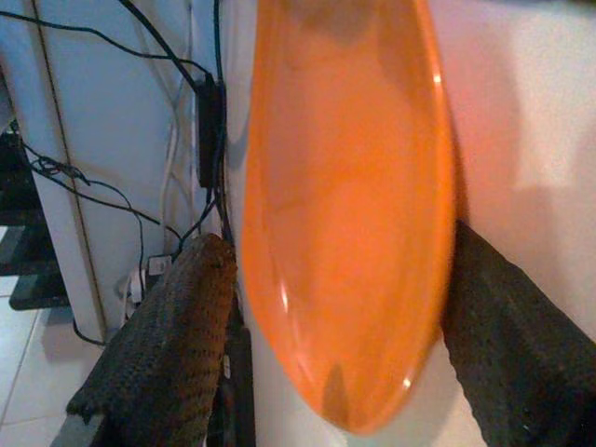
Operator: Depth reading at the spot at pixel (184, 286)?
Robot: ~3.0 inches.
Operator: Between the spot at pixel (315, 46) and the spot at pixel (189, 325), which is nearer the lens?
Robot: The spot at pixel (189, 325).
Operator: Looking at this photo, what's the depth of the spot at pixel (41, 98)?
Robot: ~16.4 inches.
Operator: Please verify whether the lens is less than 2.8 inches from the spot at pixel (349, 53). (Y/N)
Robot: N.
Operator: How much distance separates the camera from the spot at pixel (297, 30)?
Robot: ~7.7 inches.
